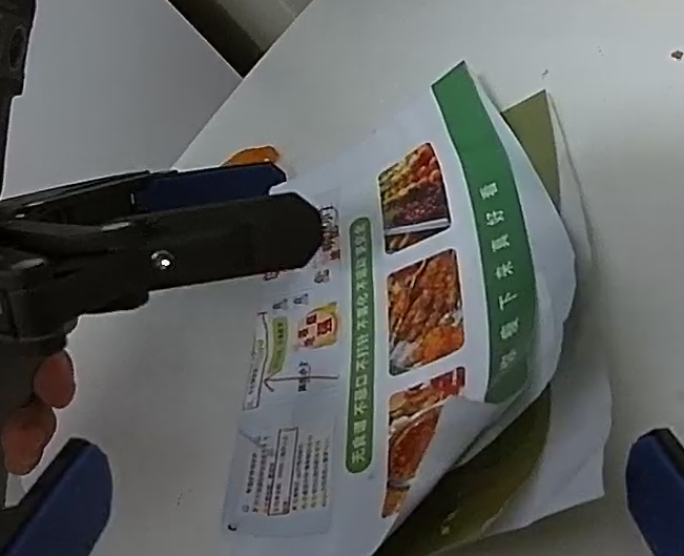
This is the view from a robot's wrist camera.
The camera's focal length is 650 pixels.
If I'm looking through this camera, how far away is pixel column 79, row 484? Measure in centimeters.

9.9 cm or so.

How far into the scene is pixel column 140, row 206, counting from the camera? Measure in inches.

It's 9.0 in away.

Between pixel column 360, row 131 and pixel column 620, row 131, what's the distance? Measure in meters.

It's about 0.112 m.

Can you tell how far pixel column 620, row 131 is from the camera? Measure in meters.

The depth is 0.178 m.

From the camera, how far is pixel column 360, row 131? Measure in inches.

Close to 10.2 in.

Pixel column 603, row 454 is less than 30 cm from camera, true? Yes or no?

Yes.

